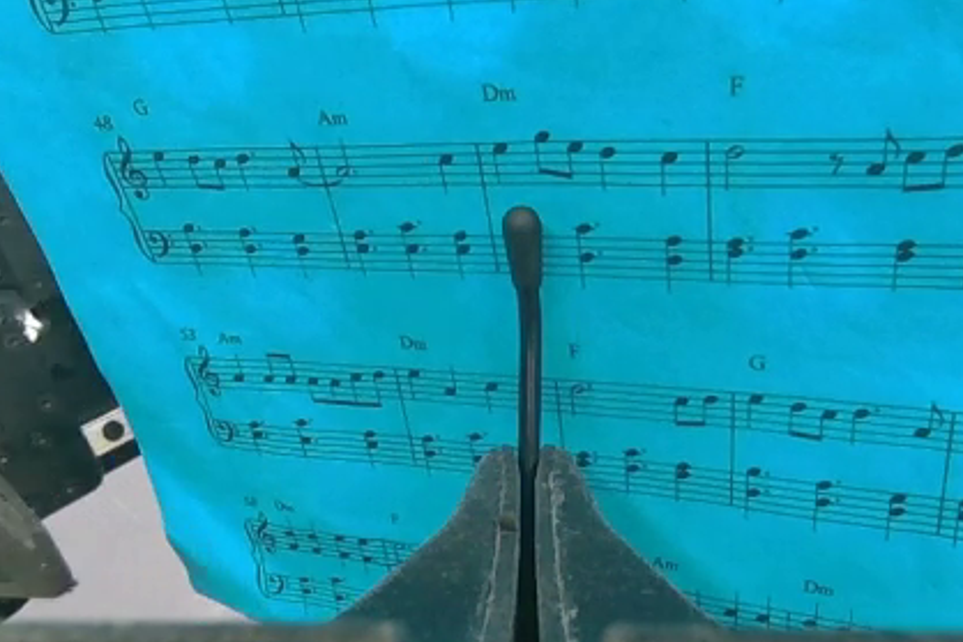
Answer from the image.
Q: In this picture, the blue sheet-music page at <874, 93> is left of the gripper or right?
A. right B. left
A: A
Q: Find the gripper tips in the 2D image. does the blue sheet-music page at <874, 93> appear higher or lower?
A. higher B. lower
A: A
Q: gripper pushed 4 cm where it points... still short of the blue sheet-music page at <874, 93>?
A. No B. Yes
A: A
